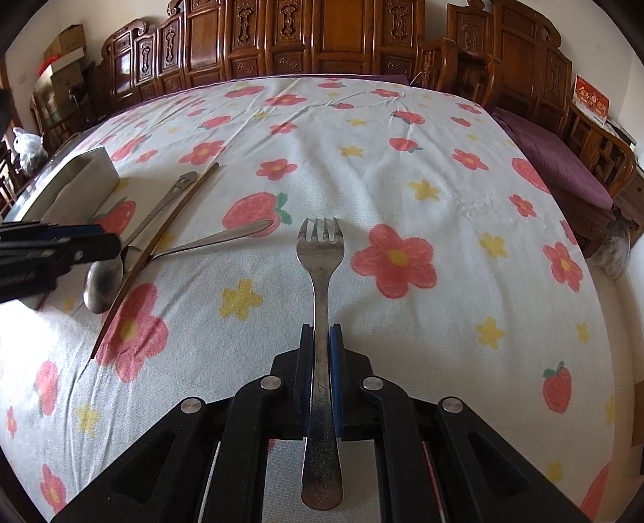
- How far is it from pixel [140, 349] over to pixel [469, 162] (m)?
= 0.341
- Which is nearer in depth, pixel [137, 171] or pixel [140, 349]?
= pixel [140, 349]
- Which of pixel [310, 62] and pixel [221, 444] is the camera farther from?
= pixel [310, 62]
